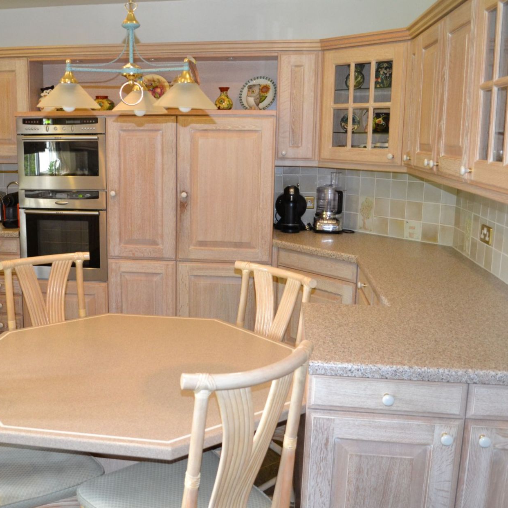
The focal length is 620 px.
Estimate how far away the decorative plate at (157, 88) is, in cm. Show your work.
Edges: (143, 76), (162, 95)
Real size ≈ 17.3 cm
Apparent size = sqrt((162 - 143)^2 + (95 - 76)^2) = 27 px
Distance from the camera = focal length * real size / apparent size = 620 * 17.3 / 27 = 397.3 cm
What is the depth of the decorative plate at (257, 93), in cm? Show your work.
Edges: (239, 93), (276, 92)
Real size ≈ 24.3 cm
Apparent size = sqrt((276 - 239)^2 + (93 - 92)^2) = 37 px
Distance from the camera = focal length * real size / apparent size = 620 * 24.3 / 37 = 407.2 cm
